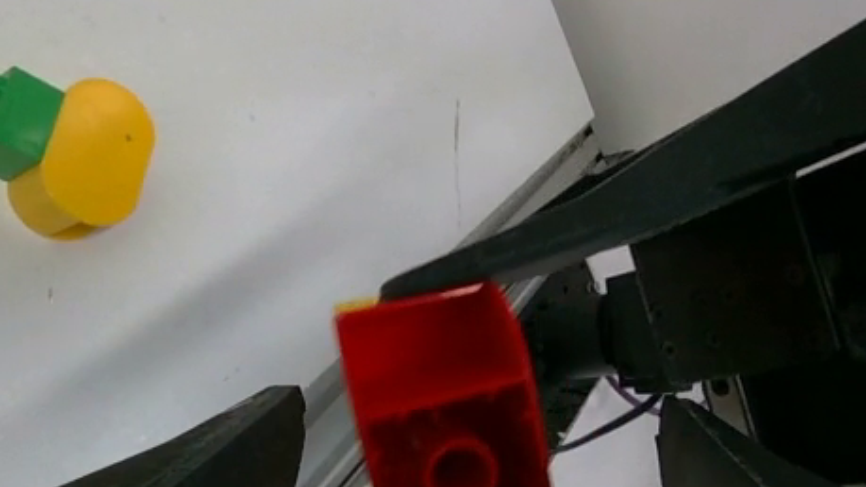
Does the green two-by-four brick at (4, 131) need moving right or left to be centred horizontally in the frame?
right

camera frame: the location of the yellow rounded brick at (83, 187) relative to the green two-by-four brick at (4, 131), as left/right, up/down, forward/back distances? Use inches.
right by 0.7 inches; down by 0.7 inches; forward by 0.8 inches

